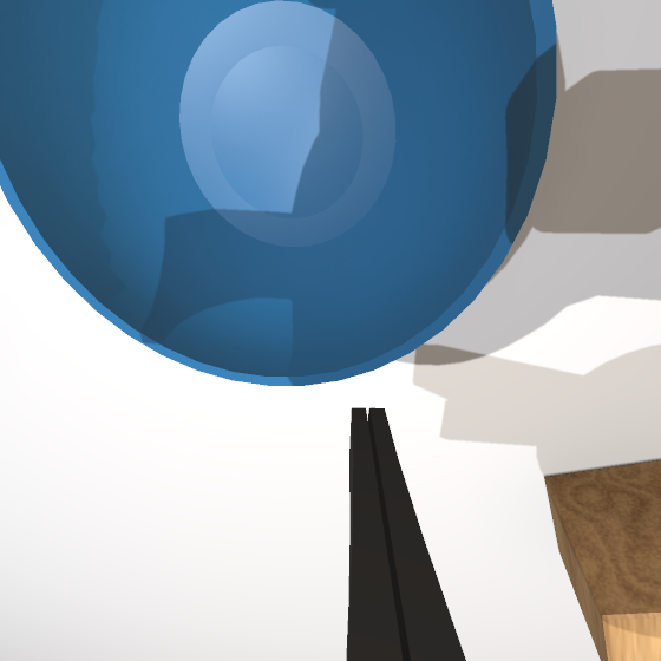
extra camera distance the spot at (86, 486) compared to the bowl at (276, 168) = 9.7 centimeters.
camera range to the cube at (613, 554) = 13.2 centimeters.
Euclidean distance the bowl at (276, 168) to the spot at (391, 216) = 3.6 centimeters.
